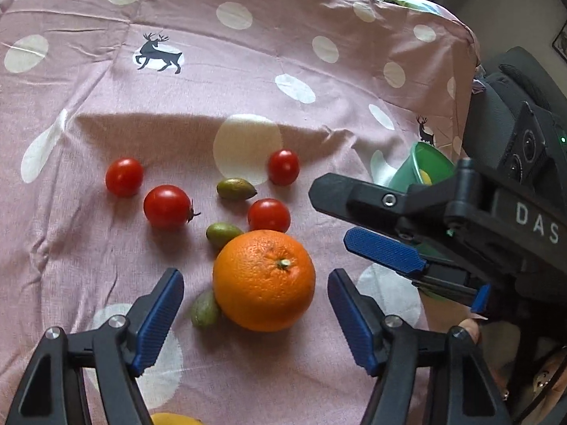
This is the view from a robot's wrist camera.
[request] I need the orange seen at (x=263, y=280) at the pink dotted cloth seen at (x=99, y=100). Do I move it left or right in the picture?
[reply] left
[request] Given the orange seen at (x=263, y=280), is the pink dotted cloth seen at (x=99, y=100) down or up from it in the picture?
[reply] up
[request] I need to know whether the orange seen at (x=263, y=280) is too wide for fingers that open to 3 inches. Is it?
[reply] No.
